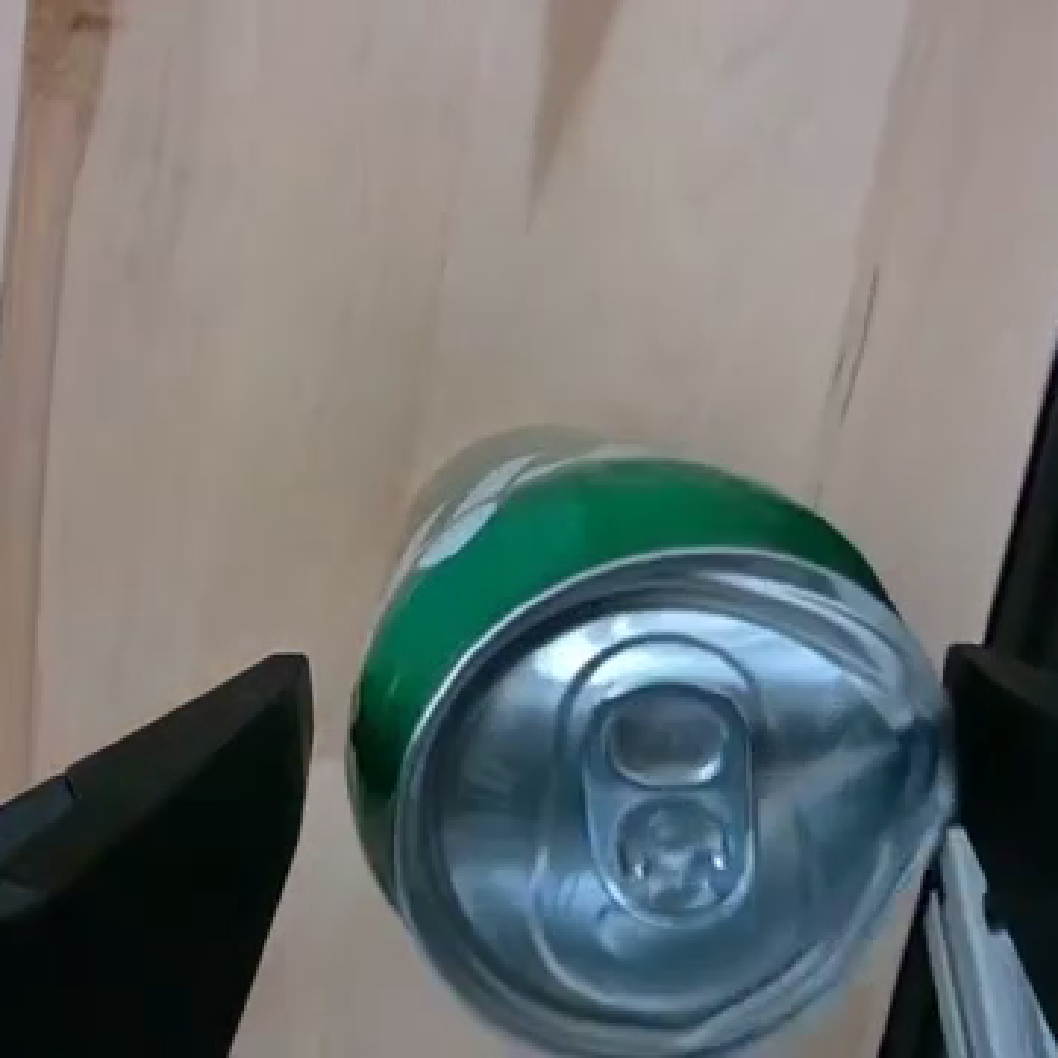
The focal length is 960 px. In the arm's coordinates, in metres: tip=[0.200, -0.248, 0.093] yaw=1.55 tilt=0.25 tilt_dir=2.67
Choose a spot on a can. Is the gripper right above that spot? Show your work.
Can: pixel (653, 794)
Spot straight below the gripper: (614, 703)
Gap right in the image ≈ 0.000 m
Gap up in the image ≈ -0.003 m
Image right, in the arm's axes = (cos(yaw), sin(yaw)) = (cos(1.55), sin(1.55)) = (0.021, 1.000)
Image up, in the arm's axes = (-sin(yaw), cos(yaw)) = (-1.000, 0.021)
Move = gap right × image right + gap up × image up = 0.000 × (0.021, 1.000) + (-0.003) × (-1.000, 0.021) = (0.003, 0.000) m
New position = tip + move = (0.200, -0.248) + (0.003, 0.000) = (0.203, -0.248) m
Distance to move = √(0.003² + 0.000²) = 0.003 m
Lined up (within 0.02 m)? 0.003 < 0.02, so yes
